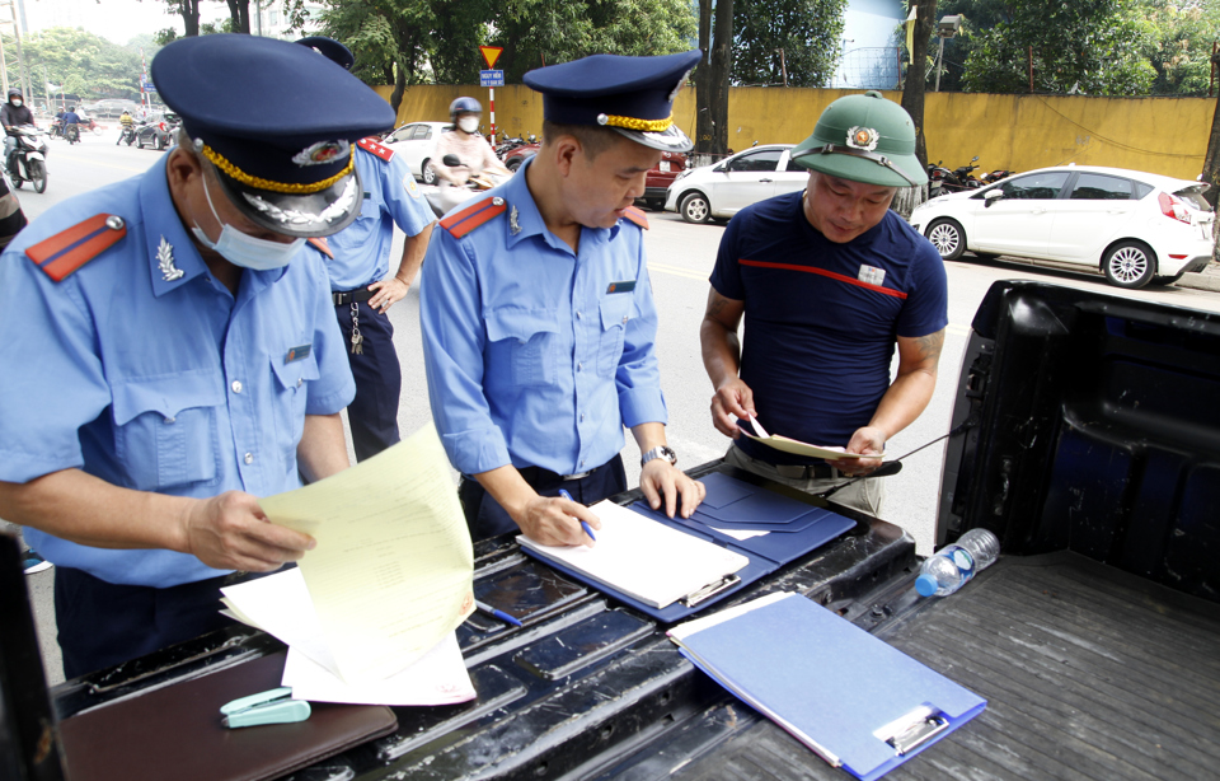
1. the man wearing green pith helmet at (826, 305), width
0.44 metres
2. the yellow document at (384, 556), width
0.22 metres
3. How big is the blue clipboard at (750, 548) along its longest side?
0.47 metres
